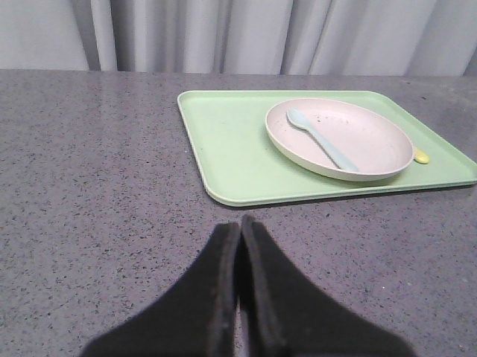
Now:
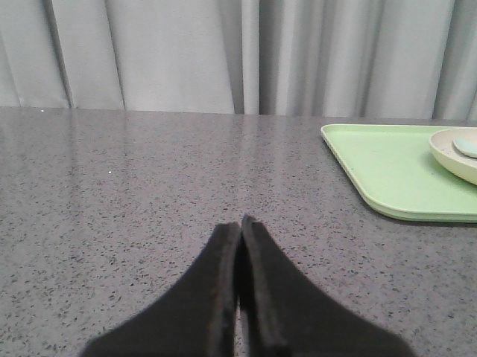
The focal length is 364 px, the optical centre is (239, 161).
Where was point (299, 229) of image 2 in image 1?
[147, 229]
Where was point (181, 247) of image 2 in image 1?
[32, 268]
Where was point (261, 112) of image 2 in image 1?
[119, 67]
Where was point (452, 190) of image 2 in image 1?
[277, 167]
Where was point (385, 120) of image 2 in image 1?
[240, 77]
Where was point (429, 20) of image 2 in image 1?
out of view
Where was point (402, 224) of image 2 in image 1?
[233, 211]
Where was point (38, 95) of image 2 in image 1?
out of view
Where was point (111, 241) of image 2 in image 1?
out of view
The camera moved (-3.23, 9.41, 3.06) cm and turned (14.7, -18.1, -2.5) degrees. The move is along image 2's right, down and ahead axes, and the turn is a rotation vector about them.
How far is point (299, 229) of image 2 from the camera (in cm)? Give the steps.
Match in image 1: (147, 229)
Lens distortion: small
With the camera's turn undone = (147, 229) rotated by (-14.7, 18.1, 2.5) degrees = (257, 328)
Shift in y = 328 - 229 = 99 px
Pixels from centre = 328 - 161 = 167 px
Depth = (focal length × move down - pixels from centre × move ahead) / shift = (364 × 9.41 - 167 × 3.06) / 99 = (3425.24 - 511.02) / 99 = 2914.22 / 99 = 29.4 cm
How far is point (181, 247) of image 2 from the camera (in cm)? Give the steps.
Match in image 1: (32, 268)
Lens distortion: small
With the camera's turn undone = (32, 268) rotated by (-14.7, 18.1, 2.5) degrees = (146, 352)
Shift in y = 352 - 247 = 105 px
Pixels from centre = 352 - 161 = 191 px
Depth = (focal length × move down - pixels from centre × move ahead) / shift = (364 × 9.41 - 191 × 3.06) / 105 = (3425.24 - 584.46) / 105 = 2840.78 / 105 = 27.1 cm
